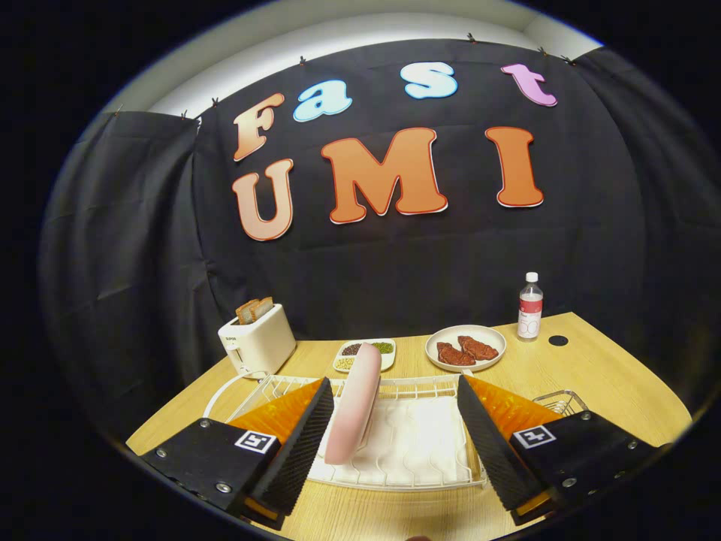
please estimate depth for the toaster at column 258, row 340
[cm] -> about 50.9 centimetres
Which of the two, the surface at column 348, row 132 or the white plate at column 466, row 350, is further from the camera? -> the surface at column 348, row 132
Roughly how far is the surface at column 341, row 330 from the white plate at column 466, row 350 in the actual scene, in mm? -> about 423 millimetres
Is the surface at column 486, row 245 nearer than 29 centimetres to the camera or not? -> no
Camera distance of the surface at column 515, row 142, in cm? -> about 51.6 centimetres
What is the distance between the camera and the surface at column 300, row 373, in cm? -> about 54.1 centimetres
